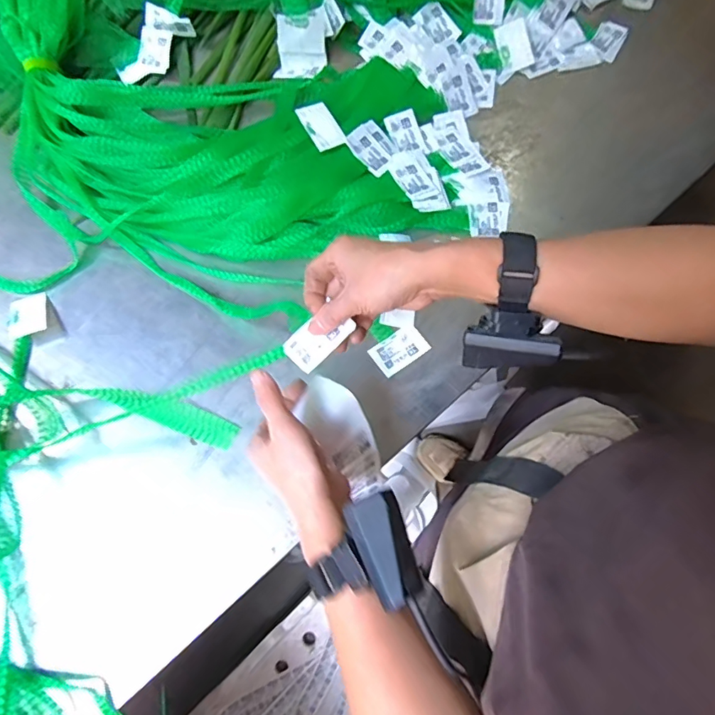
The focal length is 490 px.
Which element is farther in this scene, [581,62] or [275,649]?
[275,649]

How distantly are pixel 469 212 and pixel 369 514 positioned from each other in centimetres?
40.7

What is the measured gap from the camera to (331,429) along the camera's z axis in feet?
1.389

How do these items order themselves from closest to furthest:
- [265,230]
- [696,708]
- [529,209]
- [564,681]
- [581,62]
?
[696,708] → [564,681] → [265,230] → [529,209] → [581,62]

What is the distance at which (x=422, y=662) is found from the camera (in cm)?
30.9

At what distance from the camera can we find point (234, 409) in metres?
0.530

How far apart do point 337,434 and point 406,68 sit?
485 millimetres

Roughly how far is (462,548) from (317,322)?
0.756 feet

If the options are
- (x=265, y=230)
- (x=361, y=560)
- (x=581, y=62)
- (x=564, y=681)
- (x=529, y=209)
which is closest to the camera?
(x=564, y=681)

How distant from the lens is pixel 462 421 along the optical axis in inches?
54.50

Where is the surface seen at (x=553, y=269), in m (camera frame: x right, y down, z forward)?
(0.135, -0.060, 0.340)

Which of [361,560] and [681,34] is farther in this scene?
[681,34]

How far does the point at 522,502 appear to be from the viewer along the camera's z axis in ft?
1.319

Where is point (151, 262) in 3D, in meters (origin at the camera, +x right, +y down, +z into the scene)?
(-0.241, -0.111, 0.586)

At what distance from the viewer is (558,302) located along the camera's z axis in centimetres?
34.8

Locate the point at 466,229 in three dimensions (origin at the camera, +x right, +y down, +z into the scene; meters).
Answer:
(0.131, -0.152, 0.592)

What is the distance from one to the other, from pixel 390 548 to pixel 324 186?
411 millimetres

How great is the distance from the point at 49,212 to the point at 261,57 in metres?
0.332

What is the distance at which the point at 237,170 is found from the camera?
0.571 meters

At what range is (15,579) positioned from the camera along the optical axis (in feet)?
1.592

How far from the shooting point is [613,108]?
2.183 ft

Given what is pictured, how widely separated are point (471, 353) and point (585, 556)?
6.14 inches

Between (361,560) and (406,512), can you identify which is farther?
(406,512)
